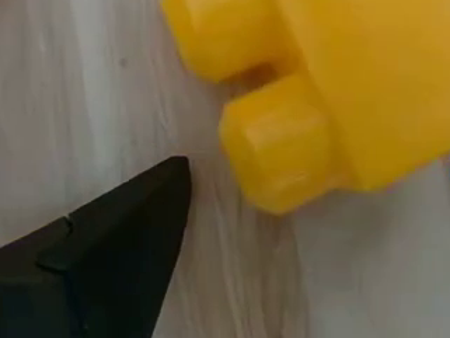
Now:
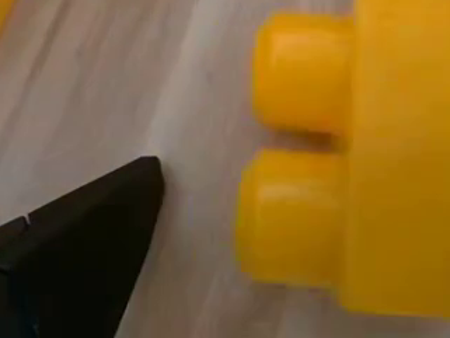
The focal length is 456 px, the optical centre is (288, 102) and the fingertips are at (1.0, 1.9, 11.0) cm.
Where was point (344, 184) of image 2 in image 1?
[314, 93]
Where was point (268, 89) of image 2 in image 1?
[200, 46]
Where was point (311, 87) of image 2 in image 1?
[239, 23]
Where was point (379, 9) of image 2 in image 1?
out of view
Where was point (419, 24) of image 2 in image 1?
out of view
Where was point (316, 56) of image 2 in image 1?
out of view
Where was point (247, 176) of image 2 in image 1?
[229, 131]
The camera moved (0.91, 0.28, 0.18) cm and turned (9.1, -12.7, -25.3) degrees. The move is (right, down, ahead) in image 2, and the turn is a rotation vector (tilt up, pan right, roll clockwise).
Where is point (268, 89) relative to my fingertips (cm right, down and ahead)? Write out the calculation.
Same point in image 1: (200, 46)
Lens distortion: small
Corrected for the turn = (200, 46) rotated by (-9.1, 12.7, 25.3) degrees = (315, 107)
Disparity in x = 315 − 268 = 47 px
Pixels from centre = 315 − 288 = 27 px
Depth = (focal length × move right − pixels from centre × move ahead) ÷ disparity = (456 × 0.91 − 27 × 0.18) ÷ 47 = (414.96 − 4.86) ÷ 47 = 410.1 ÷ 47 = 8.7 cm
Right of the camera = (x − centre x) × depth ÷ focal length = (268 − 288) × 8.7 ÷ 456 = -0.4 cm
Down from the camera = (y − centre y) × depth ÷ focal length = (89 − 102) × 8.7 ÷ 456 = -0.2 cm
Offset = (right, down, depth) − fingertips = (-0.4, -0.2, 8.7) − (1.0, 1.9, 11.0) = (-1.4, -2.1, -2.3) cm
Between the fingers? no
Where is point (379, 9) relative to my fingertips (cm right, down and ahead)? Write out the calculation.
Same point in image 1: out of view, so can't triangulate
Depth ≈ 9.1 cm
Right of the camera = (x − centre x) × depth ÷ focal length = (379 − 288) × 9.1 ÷ 456 = 1.8 cm
Down from the camera = (y − centre y) × depth ÷ focal length = (9 − 102) × 9.1 ÷ 456 = -1.9 cm
Offset = (right, down, depth) − fingertips = (1.8, -1.9, 9.1) − (1.0, 1.9, 11.0) = (0.8, -3.8, -1.9) cm
Between the fingers? no
